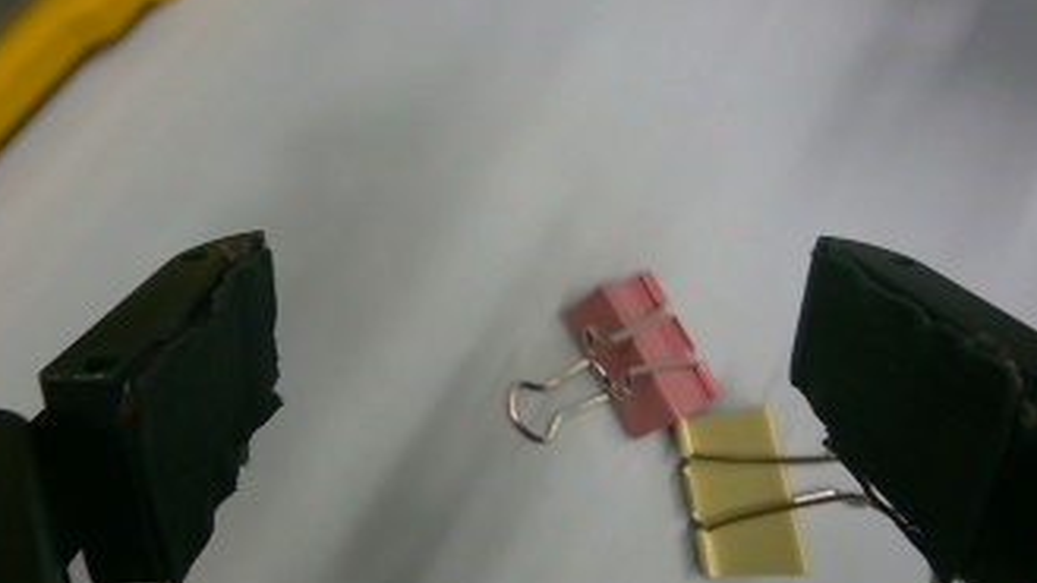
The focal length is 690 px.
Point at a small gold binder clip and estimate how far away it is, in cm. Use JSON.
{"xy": [745, 502], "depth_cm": 17.4}
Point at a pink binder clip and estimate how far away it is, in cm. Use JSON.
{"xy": [660, 386], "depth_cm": 17.9}
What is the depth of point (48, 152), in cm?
21.4
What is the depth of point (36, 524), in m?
0.054
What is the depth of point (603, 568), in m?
0.185
